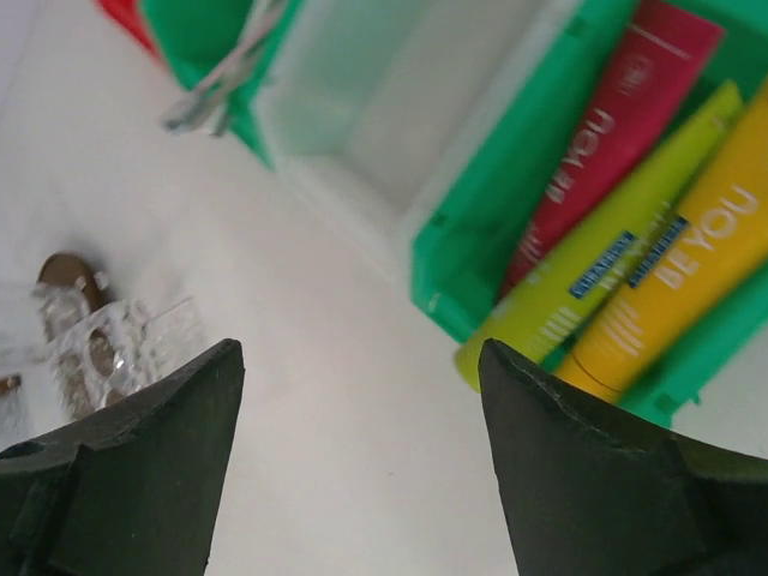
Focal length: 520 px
Query: Could you work out how far sideways the hand has to go to line up with the pink-red toothpaste tube seen at (667, 45), in centimeters? Roughly is fine. Tell me briefly.
Result: 11 cm right, approximately.
Query: With 10 cm more along my pointing direction, would I still be short of the lime green toothpaste tube seen at (569, 285)? (Y/N)
Result: N
Query: What's the approach distance from the fingertips to the pink-red toothpaste tube seen at (667, 45), in centimeters? Roughly is fine. Tell me briefly.
Result: About 10 cm along the axis.
Query: Which direction and how far sideways to align the fingertips with the lime green toothpaste tube seen at (569, 285), in centimeters? Roughly is fine. Tell me briefly.
Result: Probably 8 cm right.
